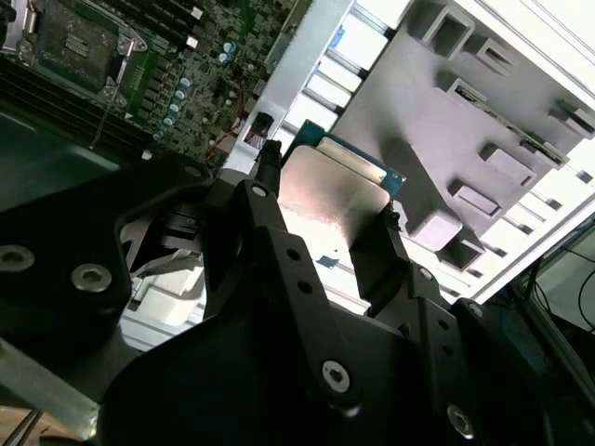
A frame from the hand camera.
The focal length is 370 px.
Prompt: How far off is the spot at (287, 103) from whoever took this picture?
Response: approx. 186mm

Prompt: How far off is the spot at (590, 251) from whoever took this picture?
Response: approx. 1300mm

Prompt: How far off is the spot at (411, 322) from whoever took this picture?
Response: approx. 94mm

